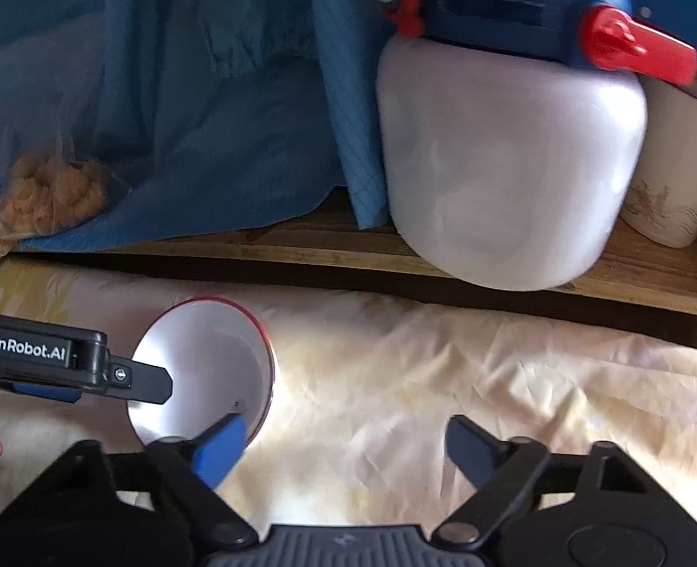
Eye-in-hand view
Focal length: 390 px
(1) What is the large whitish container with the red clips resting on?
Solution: It is resting on a wooden shelf.
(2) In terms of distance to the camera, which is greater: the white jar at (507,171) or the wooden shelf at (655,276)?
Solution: The wooden shelf.
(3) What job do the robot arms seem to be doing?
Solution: They seem to be handling the red-rimmed white container, perhaps to pick it up or move it.
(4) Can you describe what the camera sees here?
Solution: A black gripper reaches in over a wrinkled, pale cloth-like surface, and a round white container with a red rim sits at the left beside another black arm. Behind it is a wooden ledge holding a big whitish container with a dark blue top and red clips. A blue cloth hangs at the upper left, near a clear bag of brownish lumps.
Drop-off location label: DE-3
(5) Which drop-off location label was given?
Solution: The drop-off location label is DE-3.
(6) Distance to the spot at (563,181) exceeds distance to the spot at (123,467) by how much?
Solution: Approximately 4.1 centimetres.
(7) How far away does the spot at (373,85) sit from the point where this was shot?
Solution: Maybe 14.5 centimetres.
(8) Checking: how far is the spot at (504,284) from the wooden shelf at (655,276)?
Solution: It comes to 9.7 centimetres.
